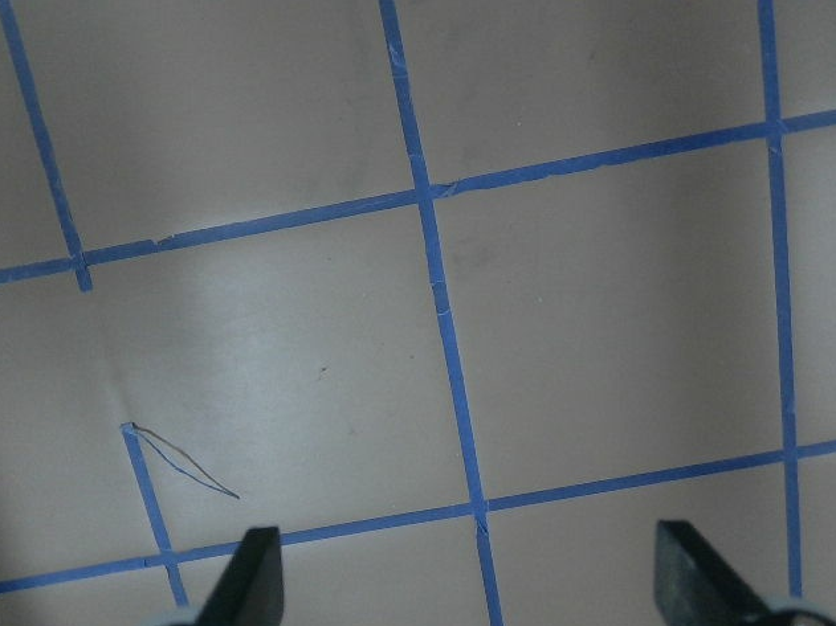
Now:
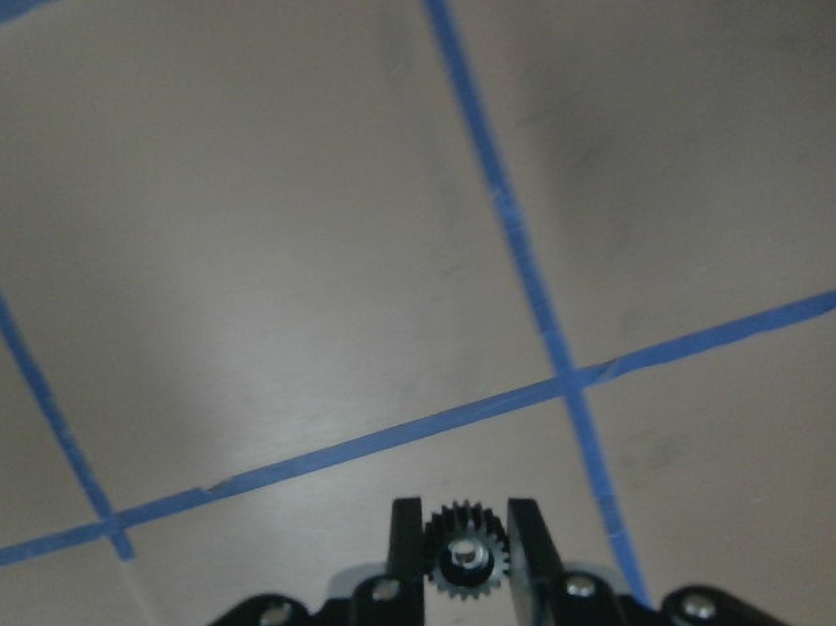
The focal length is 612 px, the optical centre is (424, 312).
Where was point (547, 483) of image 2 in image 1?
[402, 268]
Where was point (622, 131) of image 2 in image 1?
[475, 20]
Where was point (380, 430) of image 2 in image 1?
[289, 212]
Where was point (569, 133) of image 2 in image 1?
[440, 16]
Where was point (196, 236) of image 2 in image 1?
[177, 48]
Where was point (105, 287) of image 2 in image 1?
[105, 76]
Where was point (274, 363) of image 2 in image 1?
[219, 150]
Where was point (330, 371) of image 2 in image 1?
[258, 162]
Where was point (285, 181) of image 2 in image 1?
[245, 18]
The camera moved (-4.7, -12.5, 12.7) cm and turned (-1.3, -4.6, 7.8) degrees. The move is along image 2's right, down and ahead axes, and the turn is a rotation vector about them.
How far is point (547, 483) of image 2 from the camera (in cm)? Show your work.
Match in image 1: (402, 268)
Lens distortion: small
Without the rotation = (402, 268) rotated by (1.3, 4.6, -7.8) degrees = (444, 254)
Disparity in y = 254 - 483 = -229 px
Pixels from centre = 254 - 312 = -58 px
Depth = (focal length * move down - pixels from centre * move ahead) / disparity = (612 * (-12.5) - (-58) * 12.7) / (-229) = (-7650 - (-736.6)) / (-229) = -6913.4 / (-229) = 30.2 cm
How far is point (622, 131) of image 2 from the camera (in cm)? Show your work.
Match in image 1: (475, 20)
Lens distortion: small
Without the rotation = (475, 20) rotated by (1.3, 4.6, -7.8) degrees = (484, -7)
Disparity in x = 484 - 622 = -138 px
Pixels from centre = 484 - 424 = 60 px
Depth = (focal length * move right - pixels from centre * move ahead) / disparity = (612 * (-4.7) - 60 * 12.7) / (-138) = (-2876.4 - 762) / (-138) = -3638.4 / (-138) = 26.4 cm
